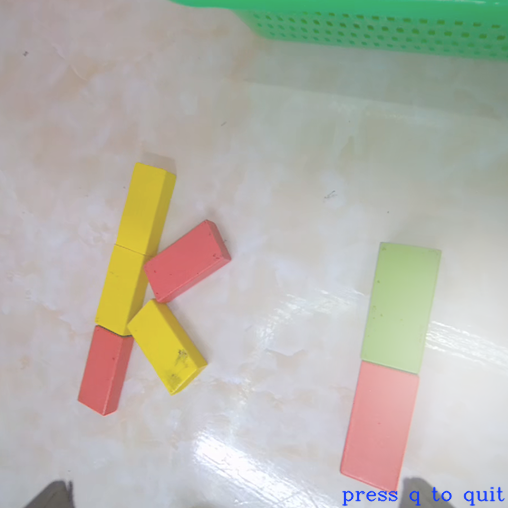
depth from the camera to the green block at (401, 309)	7.7 inches
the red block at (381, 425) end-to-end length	2.3 inches
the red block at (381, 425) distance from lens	7.8 inches
